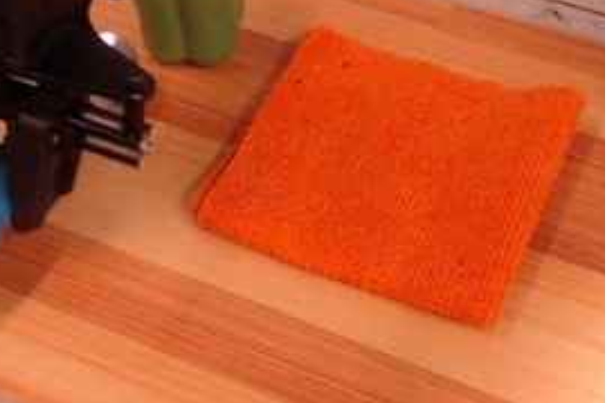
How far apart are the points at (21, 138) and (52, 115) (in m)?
0.01
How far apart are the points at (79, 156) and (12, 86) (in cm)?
3.4
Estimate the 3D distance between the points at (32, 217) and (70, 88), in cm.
4.7
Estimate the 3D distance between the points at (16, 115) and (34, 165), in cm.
1.7
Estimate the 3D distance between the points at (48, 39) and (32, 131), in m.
0.03
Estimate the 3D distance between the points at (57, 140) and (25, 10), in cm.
4.3
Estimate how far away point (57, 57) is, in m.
0.41
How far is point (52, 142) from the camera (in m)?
0.41
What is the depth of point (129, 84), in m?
0.40
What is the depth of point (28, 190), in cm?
42.6
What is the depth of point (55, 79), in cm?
40.0
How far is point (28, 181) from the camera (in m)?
0.42
